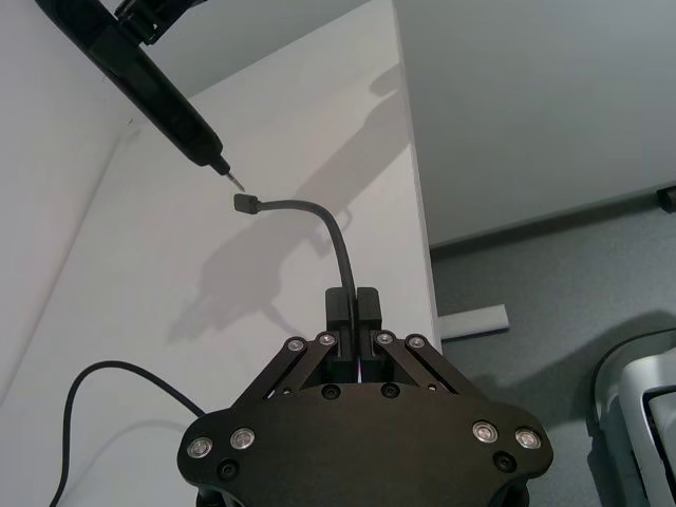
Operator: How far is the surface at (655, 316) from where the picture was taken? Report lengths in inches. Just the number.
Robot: 39.7
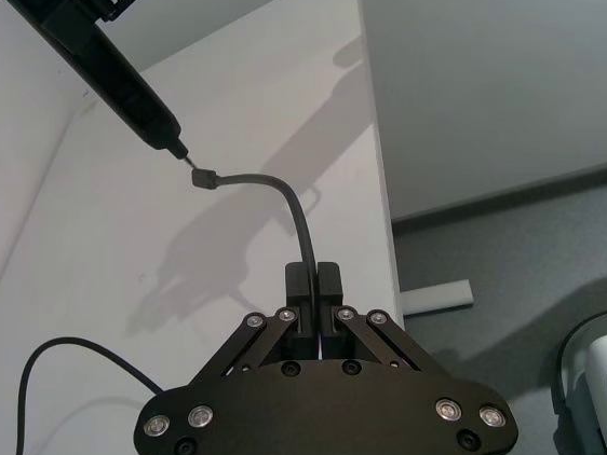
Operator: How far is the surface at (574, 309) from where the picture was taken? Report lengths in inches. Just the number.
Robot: 40.8
